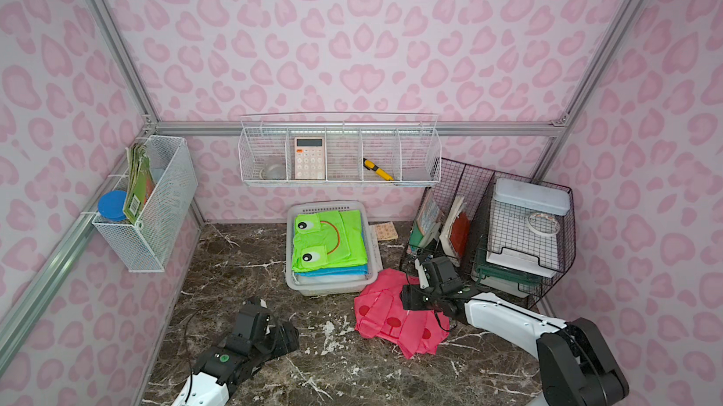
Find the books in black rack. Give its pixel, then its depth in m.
(455, 237), 1.076 m
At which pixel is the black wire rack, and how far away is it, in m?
(519, 232), 0.914 m
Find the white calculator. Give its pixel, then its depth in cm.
(309, 161), 95.9 cm
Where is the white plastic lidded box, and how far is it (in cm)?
(519, 233), 90.7 cm
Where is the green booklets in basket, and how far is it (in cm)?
(142, 180), 74.3 cm
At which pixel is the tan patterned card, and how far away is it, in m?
(384, 231), 1.191 m
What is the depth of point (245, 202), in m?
1.21
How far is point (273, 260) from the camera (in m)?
1.12
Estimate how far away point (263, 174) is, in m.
0.99
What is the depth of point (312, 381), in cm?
86.2
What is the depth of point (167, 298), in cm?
106.2
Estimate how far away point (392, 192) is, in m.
1.19
